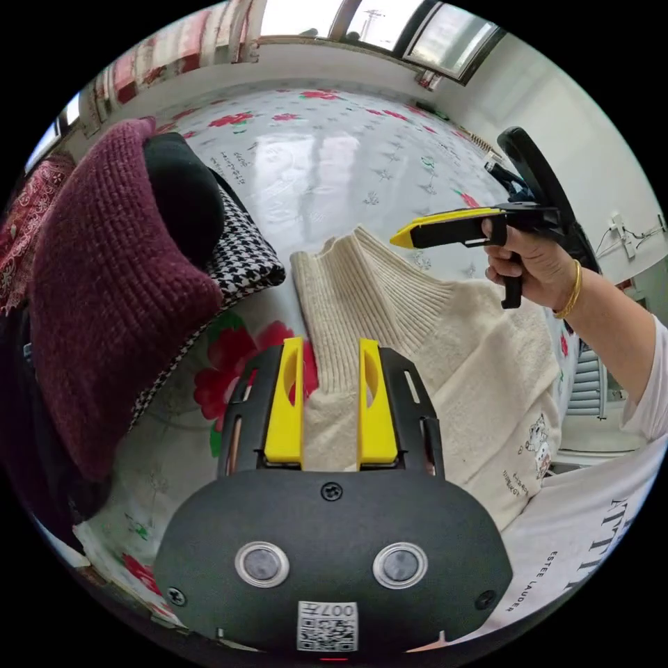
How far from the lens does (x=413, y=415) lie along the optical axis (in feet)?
0.248

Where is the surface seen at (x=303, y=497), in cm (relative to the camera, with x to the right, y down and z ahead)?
(-0.9, 4.4, 4.4)

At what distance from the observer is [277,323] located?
188 mm

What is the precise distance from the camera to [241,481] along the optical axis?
0.046 metres

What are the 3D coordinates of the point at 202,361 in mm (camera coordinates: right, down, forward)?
(-131, 21, 164)

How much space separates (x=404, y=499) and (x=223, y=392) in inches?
6.84

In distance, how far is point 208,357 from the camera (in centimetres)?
16.5

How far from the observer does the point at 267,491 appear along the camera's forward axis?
45 millimetres

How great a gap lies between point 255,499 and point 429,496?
5.1cm

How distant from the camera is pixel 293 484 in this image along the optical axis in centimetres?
4.7

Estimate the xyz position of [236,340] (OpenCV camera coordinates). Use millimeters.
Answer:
(-98, 0, 175)

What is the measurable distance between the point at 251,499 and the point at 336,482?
26 millimetres

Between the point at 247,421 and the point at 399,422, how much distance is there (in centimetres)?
6.1

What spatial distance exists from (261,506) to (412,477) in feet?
0.149

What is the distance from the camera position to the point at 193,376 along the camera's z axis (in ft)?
0.519

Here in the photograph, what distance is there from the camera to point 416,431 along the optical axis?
0.226 ft

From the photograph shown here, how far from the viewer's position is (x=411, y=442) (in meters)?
0.066
